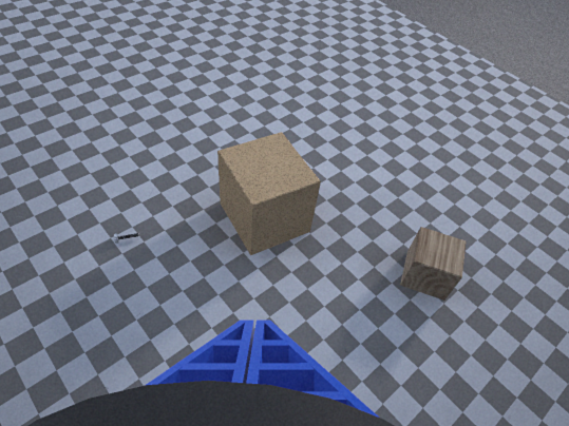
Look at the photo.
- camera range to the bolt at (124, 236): 433mm
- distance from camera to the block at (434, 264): 396mm
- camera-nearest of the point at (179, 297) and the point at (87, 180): the point at (179, 297)
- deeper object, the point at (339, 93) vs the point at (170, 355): the point at (339, 93)
